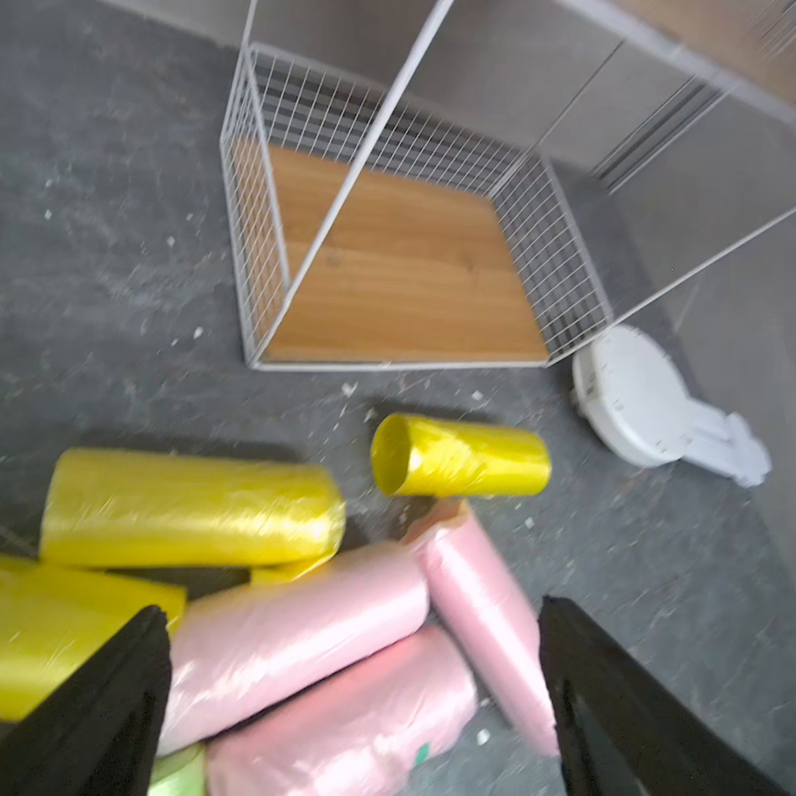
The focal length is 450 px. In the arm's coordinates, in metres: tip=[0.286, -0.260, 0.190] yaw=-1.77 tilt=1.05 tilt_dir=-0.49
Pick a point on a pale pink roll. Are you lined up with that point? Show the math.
Pale pink roll: pixel (259, 639)
Where the gripper would land if lowered straight down: (228, 642)
Offset right in the picture ≈ 0.014 m
Offset up in the picture ≈ 0.001 m
Picture right, in the arm's axes = (cos(yaw), sin(yaw)) = (cos(-1.77), sin(-1.77)) = (-0.198, -0.980)
Picture up, in the arm's axes = (-sin(yaw), cos(yaw)) = (0.980, -0.198)
Move = offset right × picture right + offset up × picture up = 0.014 × (-0.198, -0.980) + 0.001 × (0.980, -0.198) = (-0.002, -0.014) m
Goal = tip + move = (0.286, -0.260) + (-0.002, -0.014) = (0.284, -0.274) m
Distance to move = √((-0.002)² + (-0.014)²) = 0.014 m
Lined up (within 0.02 m)? 0.014 < 0.02, so yes
